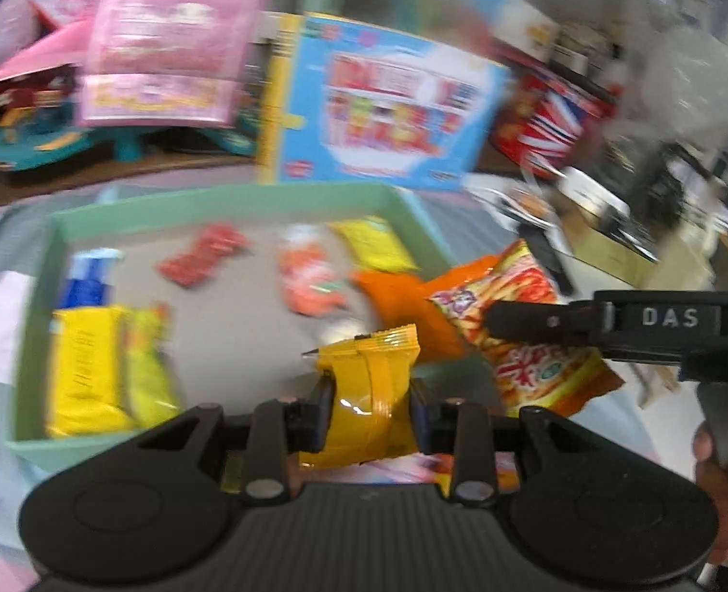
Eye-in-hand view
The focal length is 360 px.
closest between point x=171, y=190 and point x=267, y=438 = point x=267, y=438
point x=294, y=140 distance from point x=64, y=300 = 0.33 meters
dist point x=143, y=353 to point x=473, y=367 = 0.25 meters
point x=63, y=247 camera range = 0.27 meters
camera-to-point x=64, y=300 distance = 0.24 meters
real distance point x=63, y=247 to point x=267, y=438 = 0.35 meters
